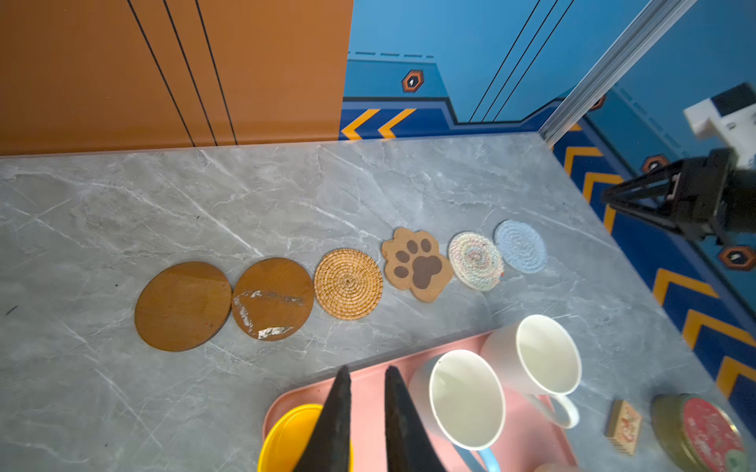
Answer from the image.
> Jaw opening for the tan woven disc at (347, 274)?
About 4.1 inches
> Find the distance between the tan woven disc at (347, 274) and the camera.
About 16.3 inches
